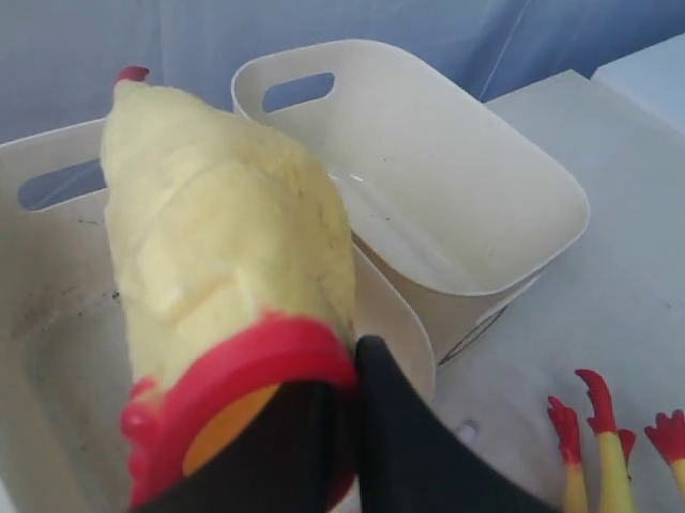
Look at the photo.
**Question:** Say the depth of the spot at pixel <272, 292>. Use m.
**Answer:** 0.099m

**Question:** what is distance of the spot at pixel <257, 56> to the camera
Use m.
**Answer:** 0.560m

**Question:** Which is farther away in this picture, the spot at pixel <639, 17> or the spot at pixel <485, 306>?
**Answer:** The spot at pixel <639, 17>

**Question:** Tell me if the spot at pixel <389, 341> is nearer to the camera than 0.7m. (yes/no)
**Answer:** Yes

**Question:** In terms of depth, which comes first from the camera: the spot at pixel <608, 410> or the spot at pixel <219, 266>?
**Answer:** The spot at pixel <219, 266>

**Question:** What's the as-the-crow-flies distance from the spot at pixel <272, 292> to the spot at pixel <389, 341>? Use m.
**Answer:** 0.191m

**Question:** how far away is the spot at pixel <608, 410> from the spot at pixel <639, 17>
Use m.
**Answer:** 1.046m

